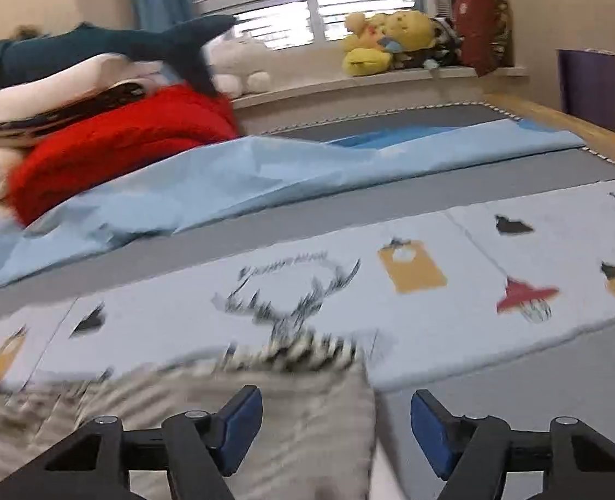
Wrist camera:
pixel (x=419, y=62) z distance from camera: 136 cm
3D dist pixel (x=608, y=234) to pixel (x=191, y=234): 70 cm
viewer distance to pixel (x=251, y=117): 133 cm
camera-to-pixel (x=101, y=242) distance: 81 cm
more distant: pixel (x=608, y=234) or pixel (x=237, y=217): Pixel (x=237, y=217)
